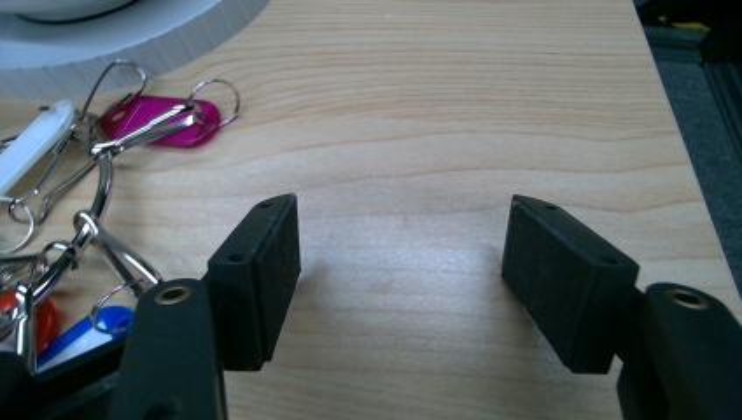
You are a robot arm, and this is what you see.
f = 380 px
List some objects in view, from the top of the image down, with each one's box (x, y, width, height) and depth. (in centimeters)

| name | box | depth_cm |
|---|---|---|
| white round base | [0, 0, 270, 100] | 14.5 |
| red plastic key tag | [98, 79, 142, 68] | 13.4 |
| white plastic key tag | [0, 100, 75, 96] | 12.3 |
| metal key ring | [33, 152, 81, 151] | 10.8 |
| metal key ring | [88, 280, 56, 54] | 10.8 |
| red plastic key tag | [0, 292, 60, 62] | 10.2 |
| blue plastic key tag | [37, 306, 96, 65] | 10.1 |

